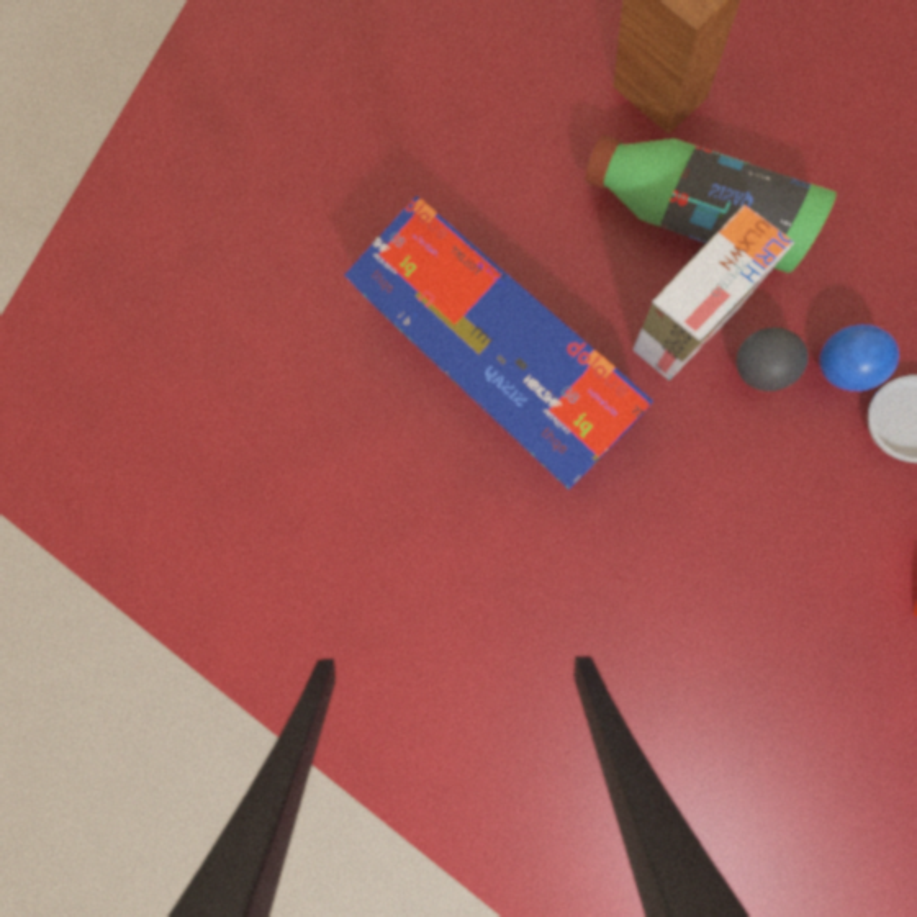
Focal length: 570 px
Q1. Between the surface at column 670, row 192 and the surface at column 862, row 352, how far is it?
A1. approx. 0.148 m

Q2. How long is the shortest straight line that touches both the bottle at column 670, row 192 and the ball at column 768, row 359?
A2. approx. 0.037 m

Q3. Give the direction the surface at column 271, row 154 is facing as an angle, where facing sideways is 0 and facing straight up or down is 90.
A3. approx. 90°

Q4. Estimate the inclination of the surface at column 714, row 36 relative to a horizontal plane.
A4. approx. 90°

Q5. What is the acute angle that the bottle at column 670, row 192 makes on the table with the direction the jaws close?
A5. approx. 27°

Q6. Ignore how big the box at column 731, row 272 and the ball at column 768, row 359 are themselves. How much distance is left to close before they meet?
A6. approx. 0.017 m

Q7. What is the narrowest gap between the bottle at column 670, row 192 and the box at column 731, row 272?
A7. approx. 0.014 m

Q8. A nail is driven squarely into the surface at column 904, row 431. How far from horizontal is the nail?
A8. approx. 90°

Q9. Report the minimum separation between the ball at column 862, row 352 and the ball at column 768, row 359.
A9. approx. 0.009 m

